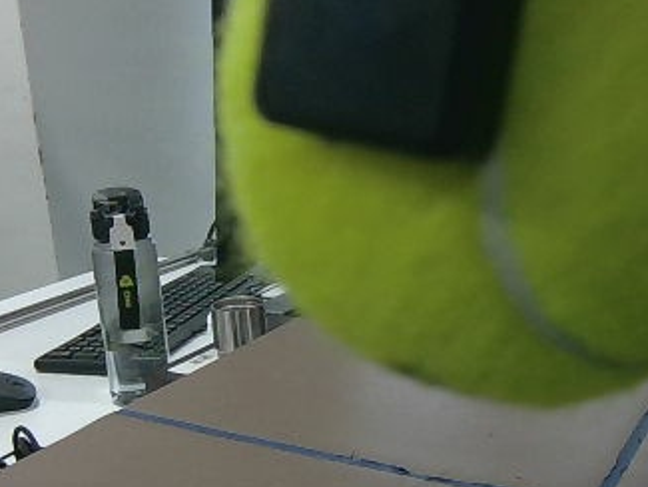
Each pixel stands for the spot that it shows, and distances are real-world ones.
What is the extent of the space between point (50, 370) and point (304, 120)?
1.161 metres

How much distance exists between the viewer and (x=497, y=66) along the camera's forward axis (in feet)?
0.238

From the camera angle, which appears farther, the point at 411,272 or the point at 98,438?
the point at 98,438

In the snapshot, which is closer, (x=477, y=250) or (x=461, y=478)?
(x=477, y=250)

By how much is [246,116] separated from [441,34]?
0.062 ft

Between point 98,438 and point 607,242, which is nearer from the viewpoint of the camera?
point 607,242

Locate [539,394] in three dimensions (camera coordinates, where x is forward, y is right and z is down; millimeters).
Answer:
(106, 25, 18)

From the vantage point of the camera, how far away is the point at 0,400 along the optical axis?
3.438ft

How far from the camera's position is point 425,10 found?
2.73 inches

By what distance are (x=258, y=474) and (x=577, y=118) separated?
59.2cm

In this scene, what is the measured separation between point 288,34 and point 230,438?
655 millimetres

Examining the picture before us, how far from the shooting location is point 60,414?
102.8 centimetres

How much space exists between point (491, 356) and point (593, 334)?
0.46 inches

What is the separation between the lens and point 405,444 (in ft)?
2.201

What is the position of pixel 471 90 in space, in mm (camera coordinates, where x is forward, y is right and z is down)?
(72, 11, -12)

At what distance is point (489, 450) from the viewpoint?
653 mm

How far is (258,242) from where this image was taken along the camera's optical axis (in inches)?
4.15

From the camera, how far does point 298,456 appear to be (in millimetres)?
664

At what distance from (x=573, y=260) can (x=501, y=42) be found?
0.105ft

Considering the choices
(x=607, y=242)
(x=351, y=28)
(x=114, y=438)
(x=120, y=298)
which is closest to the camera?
(x=351, y=28)

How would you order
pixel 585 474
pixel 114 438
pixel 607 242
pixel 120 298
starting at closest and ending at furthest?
pixel 607 242 → pixel 585 474 → pixel 114 438 → pixel 120 298

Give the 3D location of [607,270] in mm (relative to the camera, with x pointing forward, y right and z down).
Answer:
(96, 30, 3)

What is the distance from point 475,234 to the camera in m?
0.092
